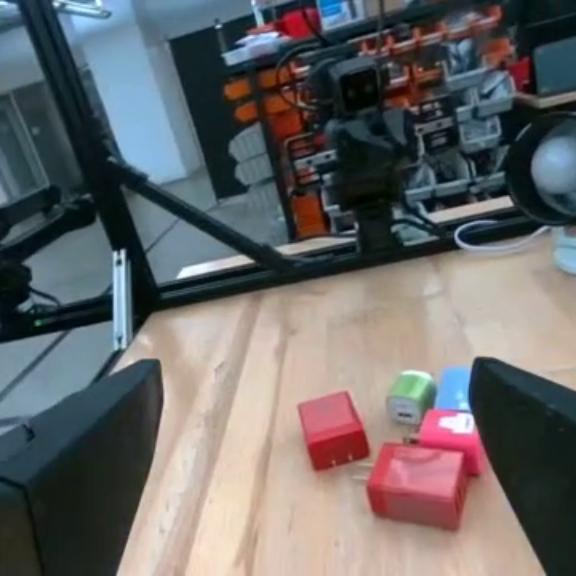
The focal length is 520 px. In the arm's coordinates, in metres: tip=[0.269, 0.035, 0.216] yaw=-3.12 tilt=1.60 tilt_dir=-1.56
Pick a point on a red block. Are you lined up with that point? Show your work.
Red block: at (332, 424)
Going straight down, the gripper lands: below the picture
Offset right in the picture ≈ -0.007 m
Offset up in the picture ≈ 0.241 m
Picture right, in the arm's axes = (cos(yaw), sin(yaw)) = (cos(-3.12), sin(-3.12)) = (-1.000, -0.022)
Picture up, in the arm's axes = (-sin(yaw), cos(yaw)) = (0.022, -1.000)
Move = offset right × picture right + offset up × picture up = -0.007 × (-1.000, -0.022) + 0.241 × (0.022, -1.000) = (0.012, -0.241) m
Goal = tip + move = (0.269, 0.035) + (0.012, -0.241) = (0.281, -0.206) m
Distance to move = √(0.012² + (-0.241)²) = 0.241 m
Lined up (within 0.02 m)? 0.241 ≥ 0.02, so no
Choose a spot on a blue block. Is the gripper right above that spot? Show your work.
Blue block: at (452, 391)
Going straight down, the gripper lands: below the picture
Offset right in the picture ≈ 0.086 m
Offset up in the picture ≈ 0.247 m
Picture right, in the arm's axes = (cos(yaw), sin(yaw)) = (cos(-3.12), sin(-3.12)) = (-1.000, -0.022)
Picture up, in the arm's axes = (-sin(yaw), cos(yaw)) = (0.022, -1.000)
Move = offset right × picture right + offset up × picture up = 0.086 × (-1.000, -0.022) + 0.247 × (0.022, -1.000) = (-0.081, -0.249) m
Goal = tip + move = (0.269, 0.035) + (-0.081, -0.249) = (0.188, -0.214) m
Distance to move = √((-0.081)² + (-0.249)²) = 0.262 m
Lined up (within 0.02 m)? 0.262 ≥ 0.02, so no
